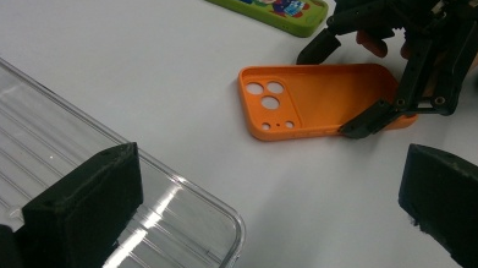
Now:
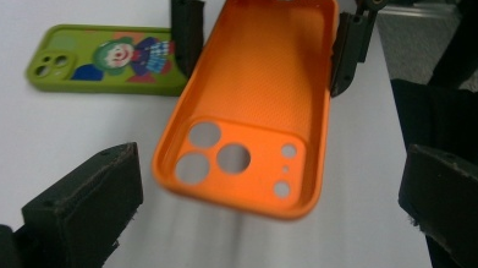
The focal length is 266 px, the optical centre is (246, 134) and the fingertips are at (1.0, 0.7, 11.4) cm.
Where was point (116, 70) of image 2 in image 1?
[261, 4]
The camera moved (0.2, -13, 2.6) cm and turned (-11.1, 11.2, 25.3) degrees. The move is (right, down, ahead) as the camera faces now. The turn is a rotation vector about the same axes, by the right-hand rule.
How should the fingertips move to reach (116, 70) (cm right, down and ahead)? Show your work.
Match in image 1: (261, 4)
Lens distortion: small
Corrected for the turn = (261, 4) rotated by (11.1, -11.2, -25.3) degrees = (130, -52)
Disparity in y = -52 - 70 = -122 px
Pixels from centre = -52 - 134 = -186 px
Depth = (focal length * move down - pixels from centre * move ahead) / disparity = (266 * (-13) - (-186) * 2.6) / (-122) = (-3458 - (-483.6)) / (-122) = -2974.4 / (-122) = 24.4 cm
Right of the camera = (x - centre x) * depth / focal length = (116 - 246) * 24.4 / 266 = -11.9 cm
Down from the camera = (y - centre y) * depth / focal length = (70 - 134) * 24.4 / 266 = -5.9 cm
Offset = (right, down, depth) - fingertips = (-11.9, -5.9, 24.4) - (1.0, 0.7, 11.4) = (-12.9, -6.6, 13.0) cm
If I closed now, would that point be between the fingertips? no
